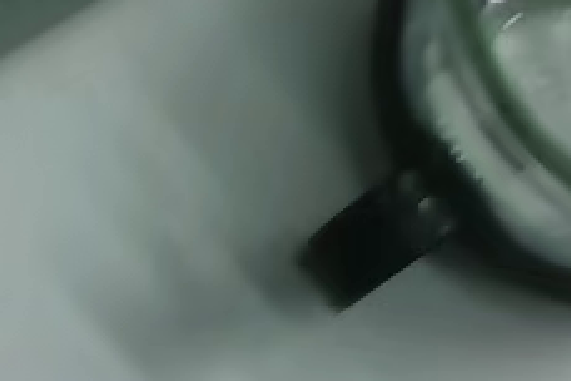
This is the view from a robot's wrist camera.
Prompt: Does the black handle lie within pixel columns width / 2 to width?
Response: Yes.

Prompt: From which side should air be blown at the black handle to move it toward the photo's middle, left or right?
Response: Right.

